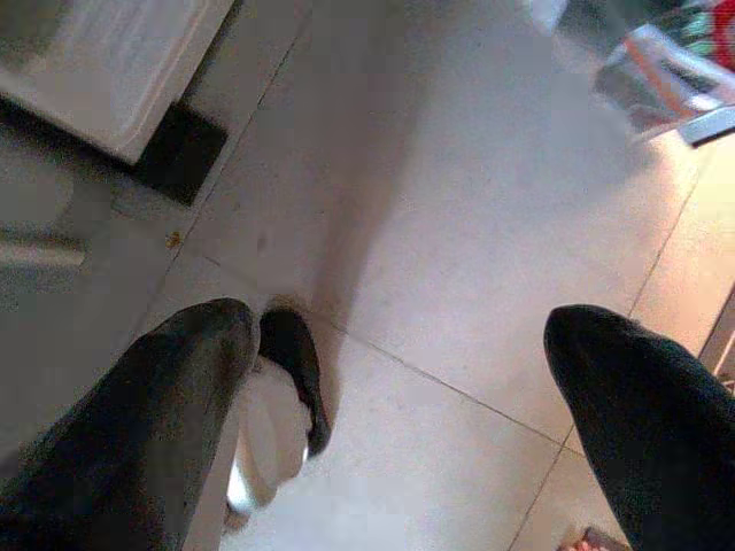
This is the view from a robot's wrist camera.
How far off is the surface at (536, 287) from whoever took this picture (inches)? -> The surface at (536, 287) lies at roughly 24.3 inches from the camera.
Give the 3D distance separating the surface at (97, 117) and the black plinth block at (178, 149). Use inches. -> Measured in 3D, the distance from the surface at (97, 117) to the black plinth block at (178, 149) is 3.9 inches.
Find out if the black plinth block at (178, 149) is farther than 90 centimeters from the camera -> No
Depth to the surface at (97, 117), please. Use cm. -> The surface at (97, 117) sits 50.2 centimeters from the camera.
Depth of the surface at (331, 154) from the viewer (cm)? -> The surface at (331, 154) appears at a camera distance of 59.5 centimeters.
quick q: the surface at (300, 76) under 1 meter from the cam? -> Yes
